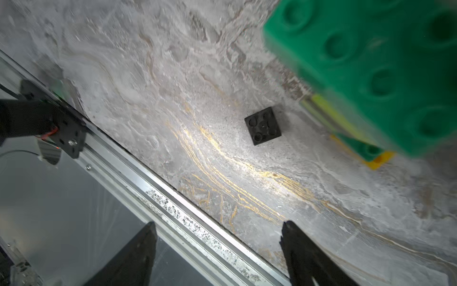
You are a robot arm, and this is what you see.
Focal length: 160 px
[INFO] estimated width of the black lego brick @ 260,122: 3.1cm
